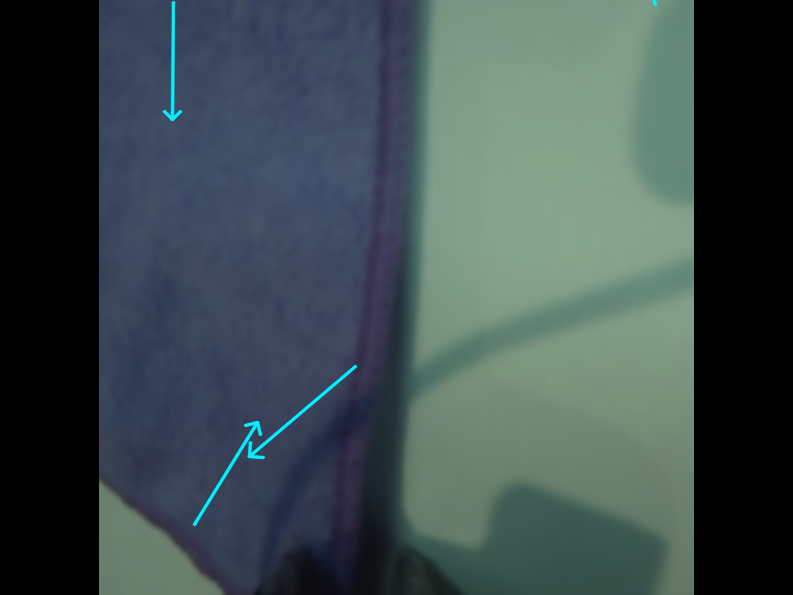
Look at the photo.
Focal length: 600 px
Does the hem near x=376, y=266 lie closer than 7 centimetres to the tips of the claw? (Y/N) Y
